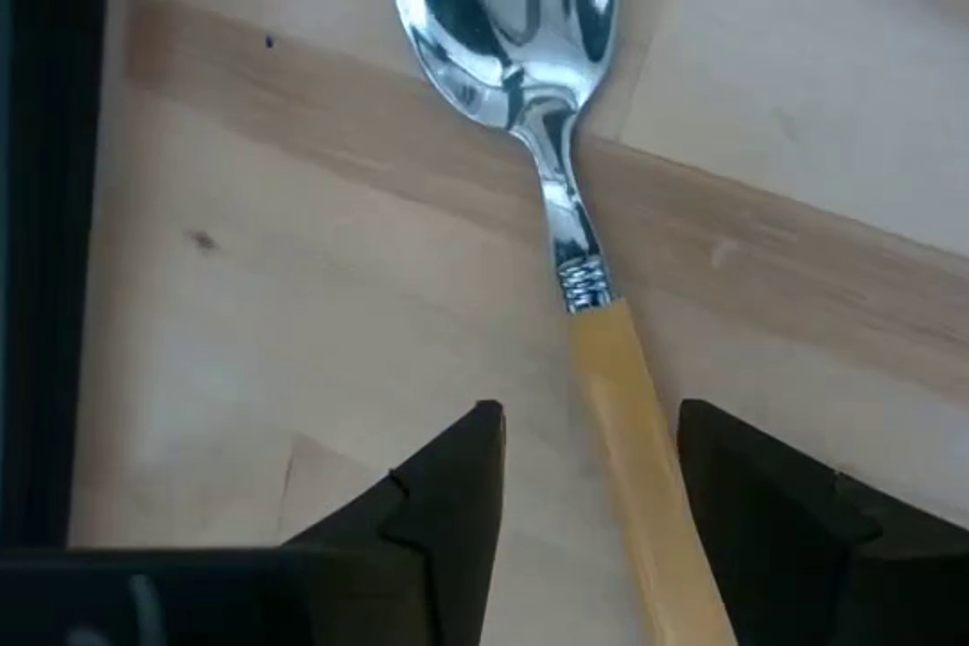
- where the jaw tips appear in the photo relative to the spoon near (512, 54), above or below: Below.
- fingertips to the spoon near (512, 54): 79 millimetres.
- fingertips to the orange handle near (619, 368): 22 millimetres.
